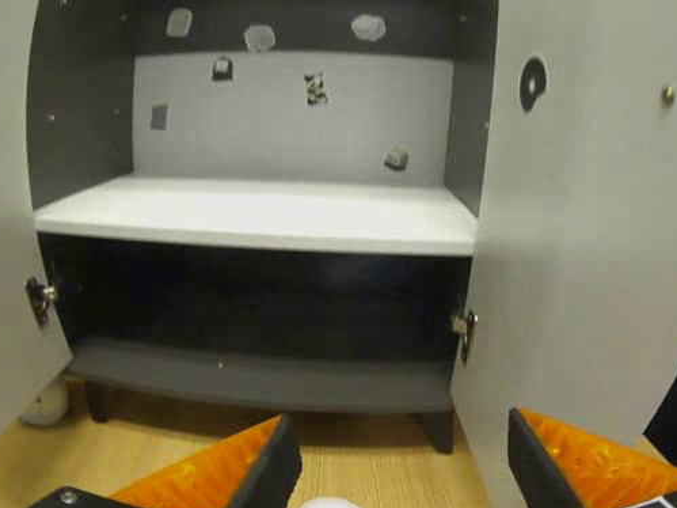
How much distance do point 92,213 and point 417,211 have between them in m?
0.374

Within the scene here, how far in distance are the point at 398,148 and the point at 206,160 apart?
12.58 inches

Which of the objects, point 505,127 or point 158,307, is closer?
point 505,127

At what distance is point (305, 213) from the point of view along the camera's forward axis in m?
0.456

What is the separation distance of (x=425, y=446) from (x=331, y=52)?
0.668 metres

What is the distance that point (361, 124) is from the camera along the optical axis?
0.652m

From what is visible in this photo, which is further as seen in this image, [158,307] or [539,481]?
[158,307]

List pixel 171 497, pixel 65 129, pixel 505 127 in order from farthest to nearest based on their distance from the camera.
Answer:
pixel 65 129 → pixel 505 127 → pixel 171 497

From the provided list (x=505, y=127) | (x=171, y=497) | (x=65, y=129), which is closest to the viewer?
(x=171, y=497)

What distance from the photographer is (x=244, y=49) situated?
610mm

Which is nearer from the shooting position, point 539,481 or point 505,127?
point 539,481

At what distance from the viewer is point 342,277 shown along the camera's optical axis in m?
0.700

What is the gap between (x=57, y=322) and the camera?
429 millimetres

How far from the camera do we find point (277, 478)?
0.117 m

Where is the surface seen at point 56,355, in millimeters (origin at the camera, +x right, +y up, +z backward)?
(-335, -141, -417)

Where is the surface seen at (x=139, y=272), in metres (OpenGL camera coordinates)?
(-0.346, -0.042, -0.692)

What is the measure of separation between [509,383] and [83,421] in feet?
1.830

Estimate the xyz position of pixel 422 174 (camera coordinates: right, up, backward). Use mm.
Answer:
(136, 146, -681)

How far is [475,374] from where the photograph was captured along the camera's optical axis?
0.390 meters

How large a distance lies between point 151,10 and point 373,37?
39.4 cm

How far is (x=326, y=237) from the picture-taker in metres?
0.384

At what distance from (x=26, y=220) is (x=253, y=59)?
0.442 metres

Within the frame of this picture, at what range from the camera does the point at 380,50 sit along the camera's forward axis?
60.2 centimetres
